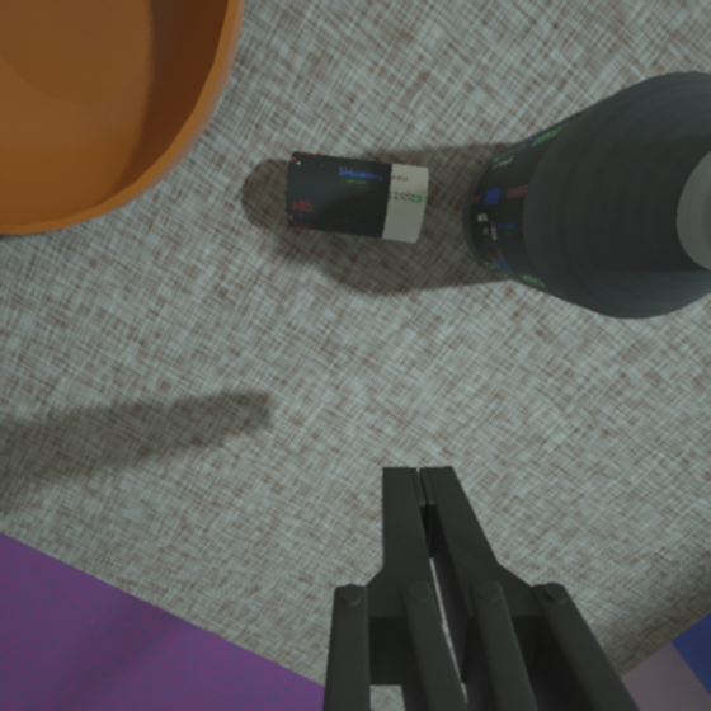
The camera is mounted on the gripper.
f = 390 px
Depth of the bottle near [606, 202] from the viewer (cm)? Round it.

Maybe 10 centimetres.

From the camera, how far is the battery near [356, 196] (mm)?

169 millimetres, roughly.

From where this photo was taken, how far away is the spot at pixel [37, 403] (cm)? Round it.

It's 24 centimetres away.

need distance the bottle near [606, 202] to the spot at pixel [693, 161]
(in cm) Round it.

2 centimetres

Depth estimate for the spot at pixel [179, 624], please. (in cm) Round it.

The spot at pixel [179, 624] sits about 151 centimetres away.

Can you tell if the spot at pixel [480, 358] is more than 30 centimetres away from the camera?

Nope.

